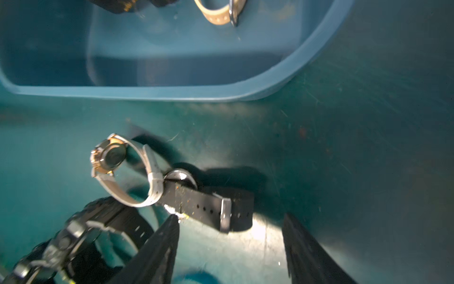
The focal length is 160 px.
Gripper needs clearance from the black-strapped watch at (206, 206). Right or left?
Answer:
right
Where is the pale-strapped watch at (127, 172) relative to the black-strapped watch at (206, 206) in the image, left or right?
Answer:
left
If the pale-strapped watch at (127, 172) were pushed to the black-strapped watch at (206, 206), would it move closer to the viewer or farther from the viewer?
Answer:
closer
